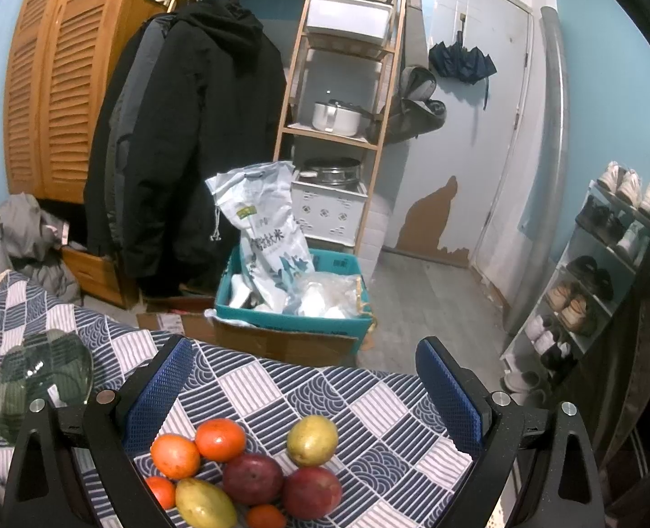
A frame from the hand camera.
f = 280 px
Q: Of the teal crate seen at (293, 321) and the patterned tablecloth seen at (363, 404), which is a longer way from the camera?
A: The teal crate
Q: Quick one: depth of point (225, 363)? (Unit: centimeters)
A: Approx. 40.8 cm
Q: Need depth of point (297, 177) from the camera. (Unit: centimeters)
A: Approx. 84.3 cm
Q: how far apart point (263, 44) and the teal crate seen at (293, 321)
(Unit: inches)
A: Approx. 33.8 in
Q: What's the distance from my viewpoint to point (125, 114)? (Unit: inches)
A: Approx. 18.6 in
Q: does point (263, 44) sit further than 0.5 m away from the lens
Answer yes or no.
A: Yes
